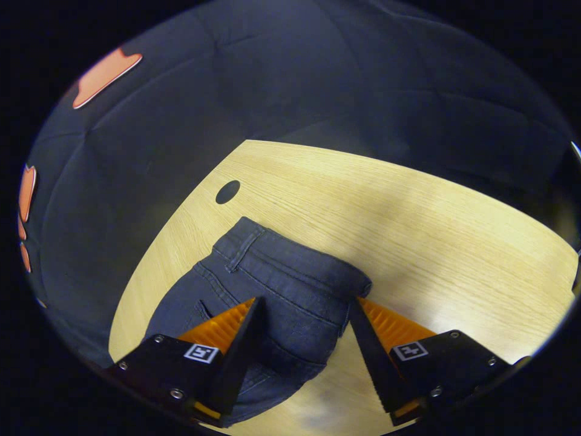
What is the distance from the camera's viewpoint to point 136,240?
1.224ft

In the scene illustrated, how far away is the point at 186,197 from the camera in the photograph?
0.427 m

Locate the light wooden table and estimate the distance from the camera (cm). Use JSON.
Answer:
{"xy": [428, 242], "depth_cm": 12.9}

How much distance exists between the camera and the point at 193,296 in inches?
7.75

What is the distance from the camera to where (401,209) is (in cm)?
16.0

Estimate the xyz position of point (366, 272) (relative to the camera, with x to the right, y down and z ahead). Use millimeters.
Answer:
(62, 51, 144)

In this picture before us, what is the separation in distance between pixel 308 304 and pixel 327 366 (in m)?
0.064

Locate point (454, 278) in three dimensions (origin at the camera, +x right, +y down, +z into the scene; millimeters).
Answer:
(123, 51, 100)

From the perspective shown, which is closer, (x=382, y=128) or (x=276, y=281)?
(x=276, y=281)

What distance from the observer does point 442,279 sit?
106 millimetres

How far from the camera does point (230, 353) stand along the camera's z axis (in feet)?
0.216

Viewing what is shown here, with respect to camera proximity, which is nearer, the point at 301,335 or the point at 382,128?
the point at 301,335

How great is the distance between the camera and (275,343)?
4.90 inches

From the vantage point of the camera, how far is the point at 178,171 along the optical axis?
1.261 feet

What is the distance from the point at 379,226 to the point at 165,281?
1.112ft

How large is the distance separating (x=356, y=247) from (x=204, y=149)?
414mm

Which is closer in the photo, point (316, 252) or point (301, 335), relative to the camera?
point (301, 335)

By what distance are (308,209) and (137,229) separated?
426mm
